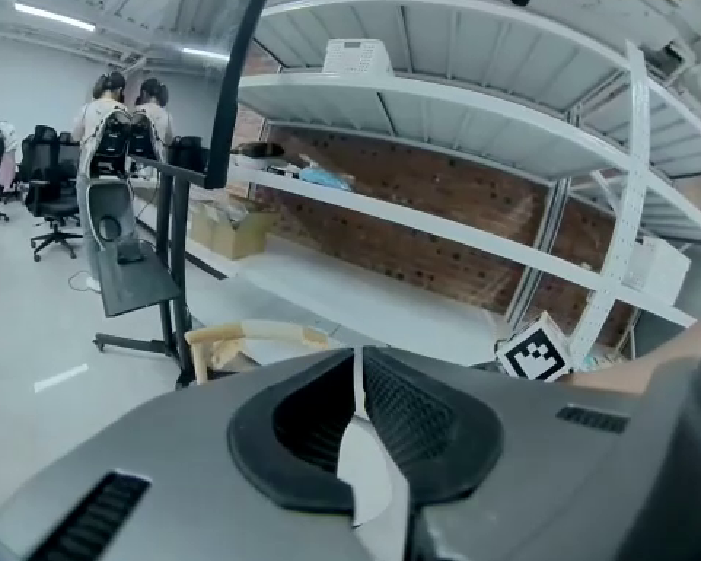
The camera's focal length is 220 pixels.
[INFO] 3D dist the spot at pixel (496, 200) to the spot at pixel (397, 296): 79.7 cm.
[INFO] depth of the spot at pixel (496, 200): 105.4 cm.
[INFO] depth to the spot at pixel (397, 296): 111.5 cm.
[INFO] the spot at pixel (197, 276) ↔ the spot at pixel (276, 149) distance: 129.9 cm.
